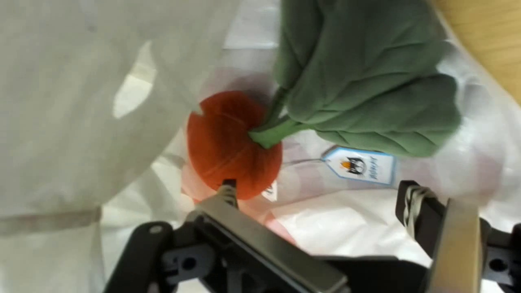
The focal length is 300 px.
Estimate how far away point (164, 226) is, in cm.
10.7
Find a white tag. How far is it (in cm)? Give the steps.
Position in the image: (355, 164)
Endpoints: (322, 159), (394, 170)
Size in the image = √((394 − 322)² + (170 − 159)²) = 73 px
Real size ≈ 4.9 cm
Distance from the camera = focal length × real size / size in the image = 300 × 4.9 / 73 = 20.1 cm
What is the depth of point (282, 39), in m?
0.150
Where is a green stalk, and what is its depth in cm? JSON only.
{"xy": [268, 134], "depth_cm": 18.2}
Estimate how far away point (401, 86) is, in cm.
14.3
